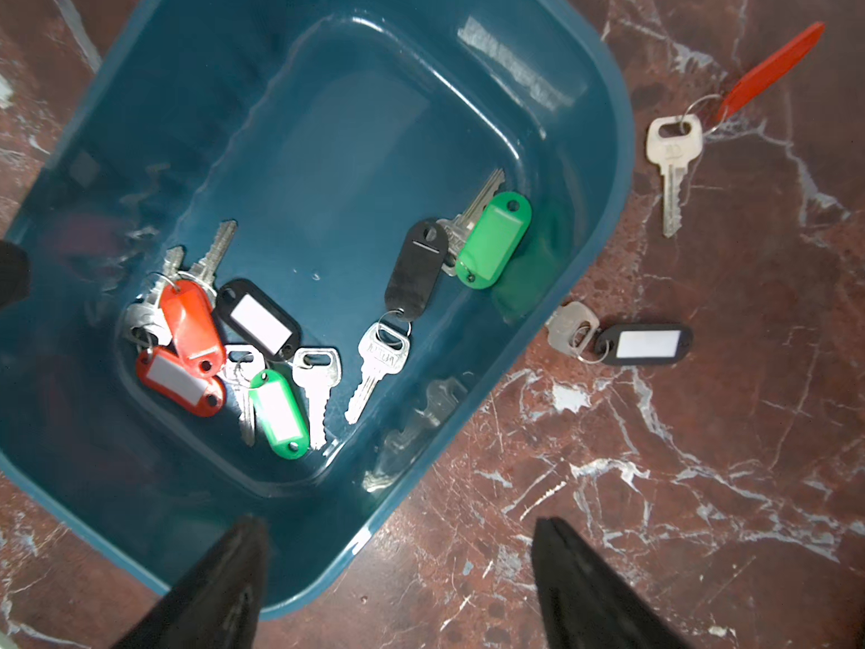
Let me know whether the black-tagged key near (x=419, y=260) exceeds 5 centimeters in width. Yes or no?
No.

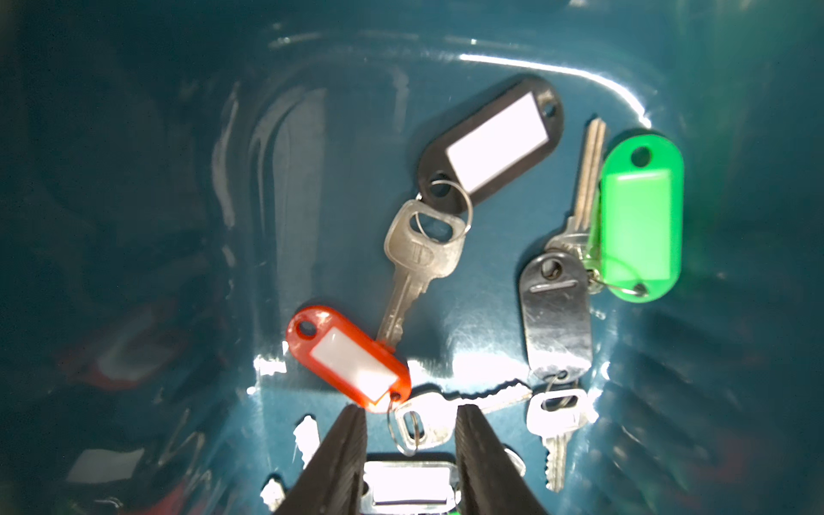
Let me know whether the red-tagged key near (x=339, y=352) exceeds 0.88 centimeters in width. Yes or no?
Yes.

